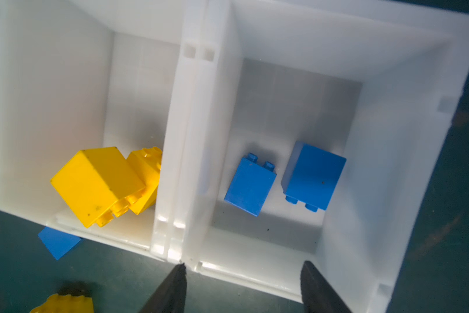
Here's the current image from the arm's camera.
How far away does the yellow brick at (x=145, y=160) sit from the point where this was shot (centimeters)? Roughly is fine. The depth is 16 centimeters.
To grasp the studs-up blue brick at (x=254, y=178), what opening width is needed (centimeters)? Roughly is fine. About 3 centimeters across.
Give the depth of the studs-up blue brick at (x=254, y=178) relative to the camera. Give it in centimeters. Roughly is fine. About 16 centimeters from the camera.
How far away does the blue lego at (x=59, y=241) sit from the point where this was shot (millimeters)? It's 196 millimeters away.
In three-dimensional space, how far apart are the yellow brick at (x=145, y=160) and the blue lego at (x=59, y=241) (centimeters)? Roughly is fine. Estimated: 13 centimeters.
